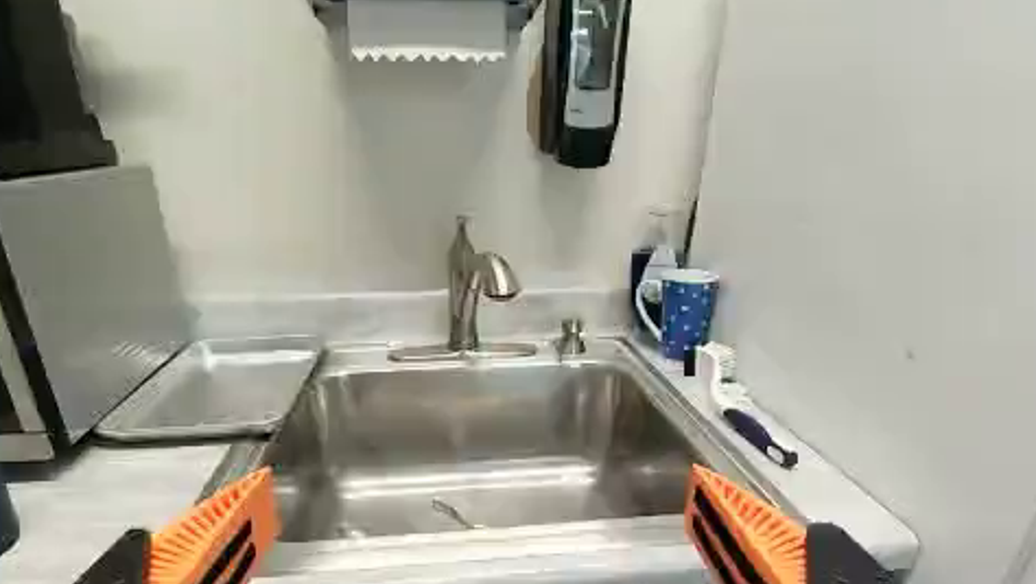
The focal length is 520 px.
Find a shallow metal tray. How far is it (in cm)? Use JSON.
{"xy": [221, 390], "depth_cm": 78.5}
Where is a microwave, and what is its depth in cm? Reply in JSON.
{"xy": [27, 285], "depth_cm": 53.8}
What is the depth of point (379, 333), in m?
0.976
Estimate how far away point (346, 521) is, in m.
0.823
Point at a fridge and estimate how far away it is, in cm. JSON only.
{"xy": [925, 226], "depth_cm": 48.2}
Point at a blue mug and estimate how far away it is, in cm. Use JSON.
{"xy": [687, 287], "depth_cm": 83.4}
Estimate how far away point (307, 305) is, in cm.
94.7
